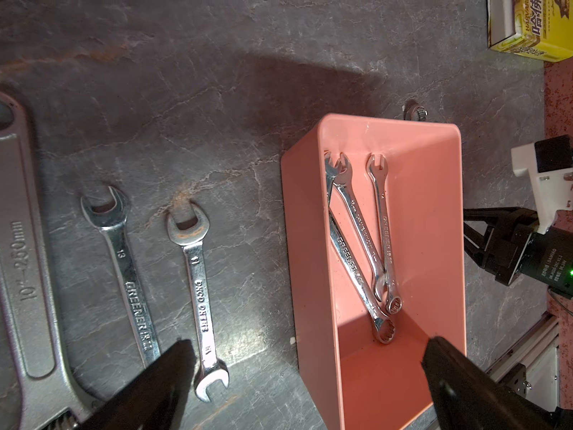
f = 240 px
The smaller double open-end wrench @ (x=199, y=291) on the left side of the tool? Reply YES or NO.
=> YES
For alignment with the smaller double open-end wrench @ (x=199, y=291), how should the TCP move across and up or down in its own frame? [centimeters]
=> 8.7 centimeters left, then 5.0 centimeters down
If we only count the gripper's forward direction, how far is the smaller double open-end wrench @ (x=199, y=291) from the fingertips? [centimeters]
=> 8.2 centimeters
